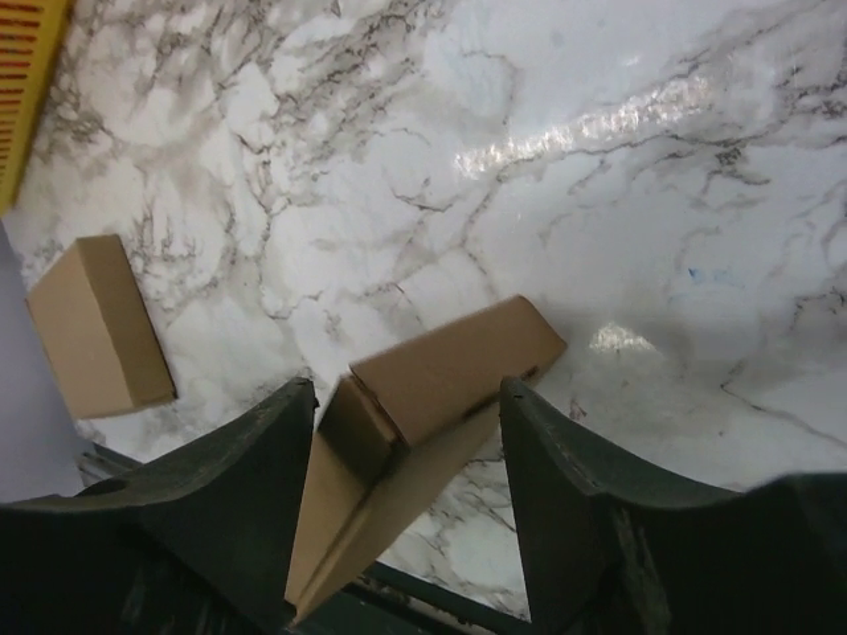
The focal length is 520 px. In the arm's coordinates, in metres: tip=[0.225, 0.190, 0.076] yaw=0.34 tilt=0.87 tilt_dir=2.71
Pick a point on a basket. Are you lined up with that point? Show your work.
Basket: at (33, 25)
Where the gripper would land if lowered straight down: (405, 388)
Error right in the picture ≈ -0.351 m
Error up in the picture ≈ 0.147 m
Picture right, in the arm's axes = (cos(yaw), sin(yaw)) = (cos(0.34), sin(0.34)) = (0.943, 0.333)
Picture up, in the arm's axes = (-sin(yaw), cos(yaw)) = (-0.333, 0.943)
Move = error right × picture right + error up × picture up = -0.351 × (0.943, 0.333) + 0.147 × (-0.333, 0.943) = (-0.380, 0.022) m
Target = tip + move = (0.225, 0.190) + (-0.380, 0.022) = (-0.155, 0.212) m
Distance to move = √((-0.380)² + 0.022²) = 0.381 m
Lined up (within 0.02 m)? 0.381 ≥ 0.02, so no
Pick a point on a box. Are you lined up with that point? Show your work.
Box: at (86, 304)
Where the gripper would land if lowered straight down: (405, 388)
Error right in the picture ≈ -0.353 m
Error up in the picture ≈ -0.043 m (as if seen from straight overhead; perspective puts the point's pixel above the landing spot)
Picture right, in the arm's axes = (cos(yaw), sin(yaw)) = (cos(0.34), sin(0.34)) = (0.943, 0.333)
Picture up, in the arm's axes = (-sin(yaw), cos(yaw)) = (-0.333, 0.943)
Move = error right × picture right + error up × picture up = -0.353 × (0.943, 0.333) + (-0.043) × (-0.333, 0.943) = (-0.319, -0.158) m
Target = tip + move = (0.225, 0.190) + (-0.319, -0.158) = (-0.094, 0.032) m
Distance to move = √((-0.319)² + (-0.158)²) = 0.356 m
Lined up (within 0.02 m)? 0.356 ≥ 0.02, so no
